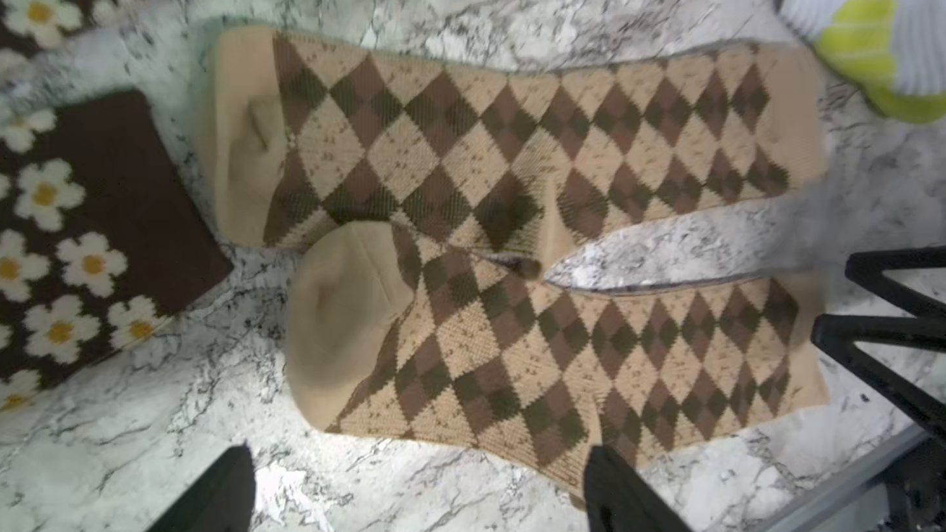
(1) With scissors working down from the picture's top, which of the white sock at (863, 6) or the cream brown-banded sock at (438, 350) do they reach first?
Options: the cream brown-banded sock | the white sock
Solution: the white sock
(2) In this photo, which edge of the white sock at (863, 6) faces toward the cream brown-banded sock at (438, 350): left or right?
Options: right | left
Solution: left
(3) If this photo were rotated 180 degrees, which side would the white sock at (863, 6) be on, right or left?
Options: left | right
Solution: left
